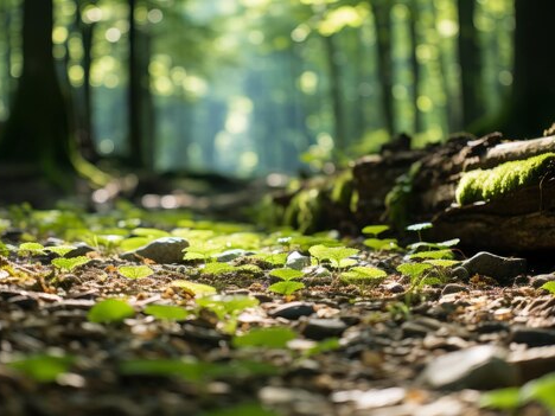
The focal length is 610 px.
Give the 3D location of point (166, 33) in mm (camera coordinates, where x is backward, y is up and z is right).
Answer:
(-23702, 6870, -4369)

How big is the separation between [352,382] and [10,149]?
30.7ft

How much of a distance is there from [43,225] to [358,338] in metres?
3.93

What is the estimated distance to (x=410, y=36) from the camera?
1975 centimetres

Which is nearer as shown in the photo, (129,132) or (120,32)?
(129,132)

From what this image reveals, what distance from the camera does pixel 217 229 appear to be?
6.18 metres

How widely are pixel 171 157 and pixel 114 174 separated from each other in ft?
127

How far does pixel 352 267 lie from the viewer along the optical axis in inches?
151

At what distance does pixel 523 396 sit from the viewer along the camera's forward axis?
1.49 metres

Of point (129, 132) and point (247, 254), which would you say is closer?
point (247, 254)

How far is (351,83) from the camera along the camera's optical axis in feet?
132

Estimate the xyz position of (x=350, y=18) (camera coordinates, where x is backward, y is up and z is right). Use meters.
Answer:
(-12.56, 3.90, 1.49)

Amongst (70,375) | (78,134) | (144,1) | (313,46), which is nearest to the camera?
(70,375)

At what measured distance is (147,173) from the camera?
45.0ft

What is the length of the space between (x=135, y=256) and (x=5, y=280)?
52.6 inches

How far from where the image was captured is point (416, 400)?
6.06ft

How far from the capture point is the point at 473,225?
14.5ft

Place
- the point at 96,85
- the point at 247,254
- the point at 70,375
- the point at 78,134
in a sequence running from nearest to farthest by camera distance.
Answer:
the point at 70,375, the point at 247,254, the point at 78,134, the point at 96,85

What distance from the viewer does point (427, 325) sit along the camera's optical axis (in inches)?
106

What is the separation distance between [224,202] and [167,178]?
3.40 meters

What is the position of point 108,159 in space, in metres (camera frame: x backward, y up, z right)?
(-15.11, 1.23, -4.27)

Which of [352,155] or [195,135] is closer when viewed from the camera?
[352,155]

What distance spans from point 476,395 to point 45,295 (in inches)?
76.0
